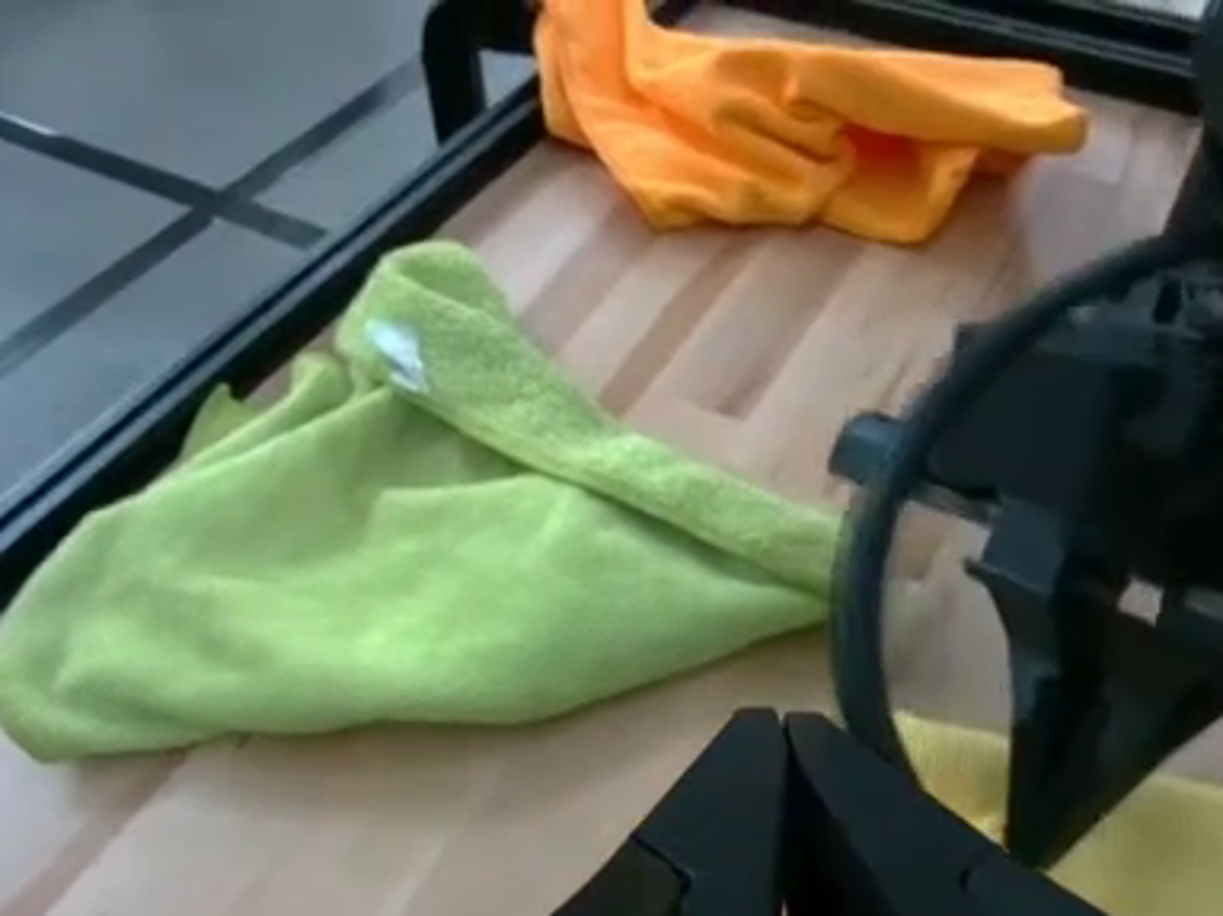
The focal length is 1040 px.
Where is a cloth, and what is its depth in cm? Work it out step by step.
Position in the image: (748, 129)
Edges: (545, 96), (1002, 168)
Apparent size = √((1002 − 545)² + (168 − 96)²) = 463 px
Real size ≈ 22.7 cm
Distance from the camera = focal length × real size ÷ apparent size = 1040 × 22.7 ÷ 463 = 51.0 cm
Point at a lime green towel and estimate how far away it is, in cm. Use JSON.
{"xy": [423, 553], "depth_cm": 33.9}
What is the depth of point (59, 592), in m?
0.316
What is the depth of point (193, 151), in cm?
204.3
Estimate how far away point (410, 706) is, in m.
0.300
